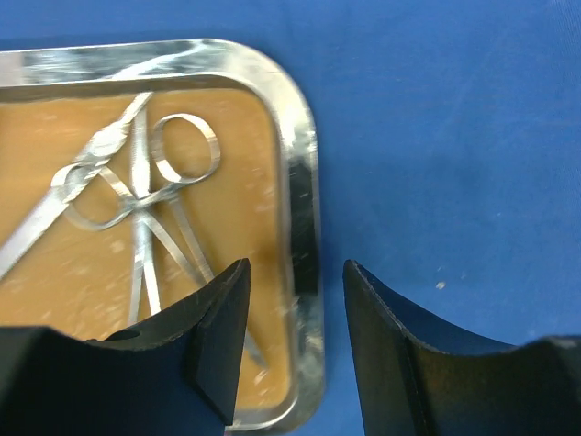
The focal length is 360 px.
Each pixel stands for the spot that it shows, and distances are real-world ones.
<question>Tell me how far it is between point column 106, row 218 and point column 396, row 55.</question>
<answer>Roughly 13.8 cm.</answer>
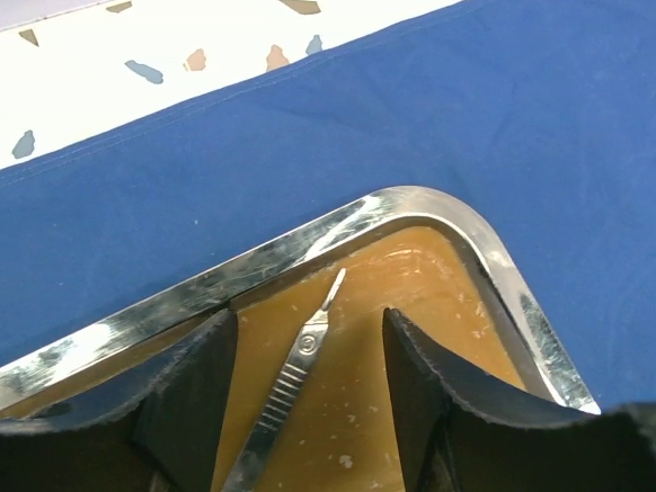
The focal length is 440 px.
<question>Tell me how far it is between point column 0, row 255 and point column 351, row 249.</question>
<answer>Roughly 12.1 cm.</answer>
